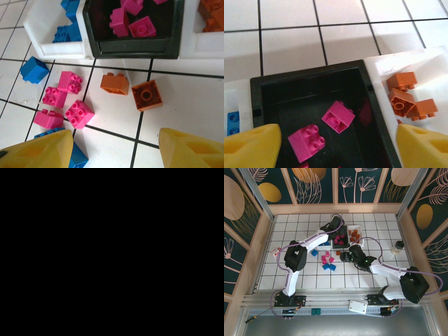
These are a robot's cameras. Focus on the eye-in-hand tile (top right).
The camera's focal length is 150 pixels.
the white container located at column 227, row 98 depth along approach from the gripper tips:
5.0cm
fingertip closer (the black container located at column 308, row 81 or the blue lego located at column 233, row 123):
The black container
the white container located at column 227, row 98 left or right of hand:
Left
